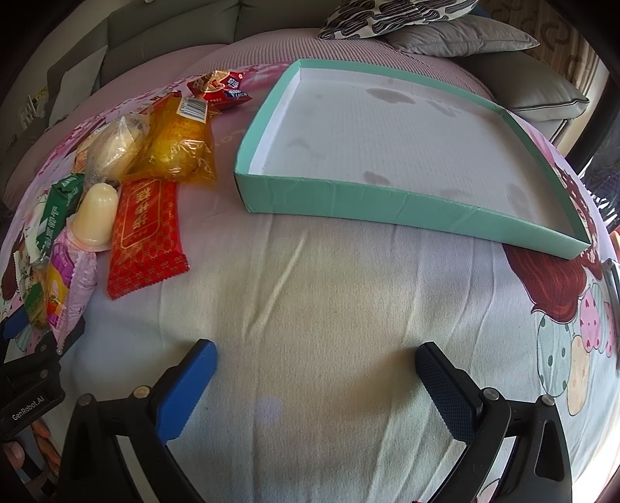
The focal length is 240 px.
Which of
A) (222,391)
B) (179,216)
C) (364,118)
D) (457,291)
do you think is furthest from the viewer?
(364,118)

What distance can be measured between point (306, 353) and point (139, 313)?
0.097 meters

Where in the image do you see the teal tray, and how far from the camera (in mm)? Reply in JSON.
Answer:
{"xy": [388, 201], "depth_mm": 112}

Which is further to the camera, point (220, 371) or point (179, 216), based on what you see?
point (179, 216)

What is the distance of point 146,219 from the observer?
0.405ft

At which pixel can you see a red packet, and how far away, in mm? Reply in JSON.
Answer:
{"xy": [143, 236], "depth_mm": 118}

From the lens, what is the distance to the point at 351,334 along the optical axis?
0.351 feet

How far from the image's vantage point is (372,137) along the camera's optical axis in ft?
0.544

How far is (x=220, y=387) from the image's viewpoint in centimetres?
9.5

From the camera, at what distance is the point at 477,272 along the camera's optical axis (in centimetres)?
11.9

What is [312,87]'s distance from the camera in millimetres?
208

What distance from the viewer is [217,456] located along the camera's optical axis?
8.1 centimetres

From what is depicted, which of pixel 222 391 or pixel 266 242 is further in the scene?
pixel 266 242

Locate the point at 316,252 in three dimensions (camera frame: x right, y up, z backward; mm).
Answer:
(1, 11, -124)

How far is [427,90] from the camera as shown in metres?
0.209

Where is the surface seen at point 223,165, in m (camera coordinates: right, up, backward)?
(-0.067, 0.079, -0.153)

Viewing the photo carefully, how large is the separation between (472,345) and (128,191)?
0.259 meters

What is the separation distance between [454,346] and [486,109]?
0.325 metres

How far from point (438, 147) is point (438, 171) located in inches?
1.50
